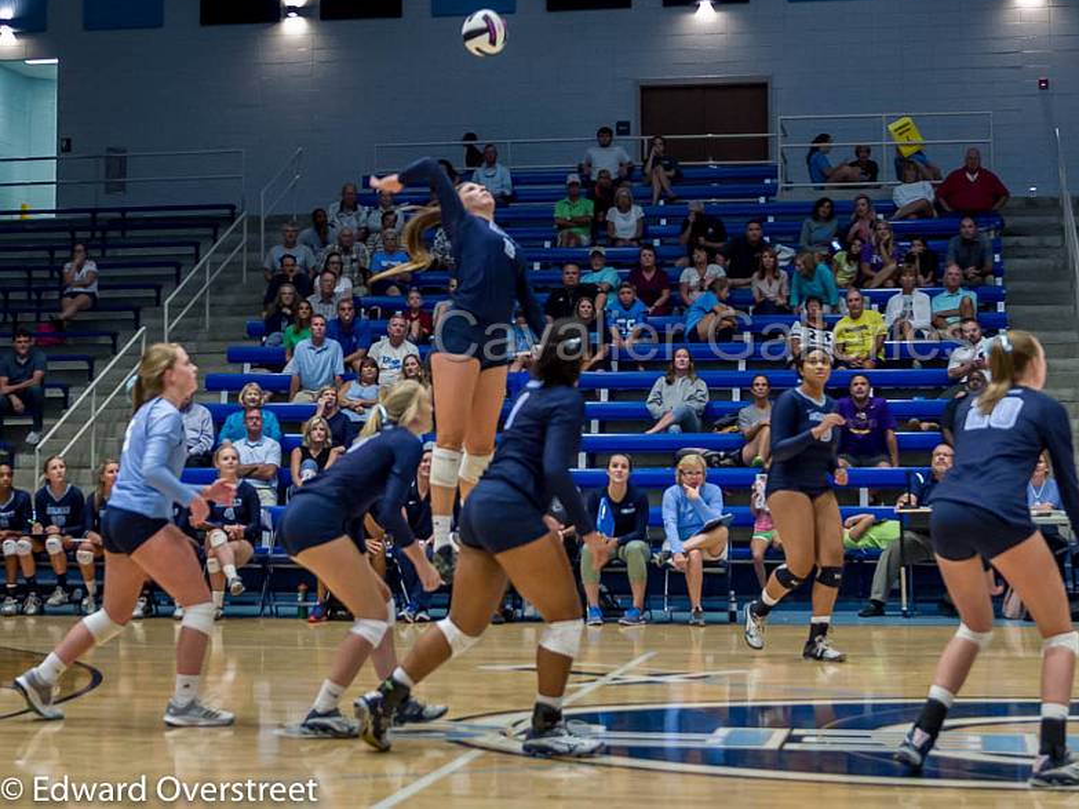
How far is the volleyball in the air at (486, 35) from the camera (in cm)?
953.1
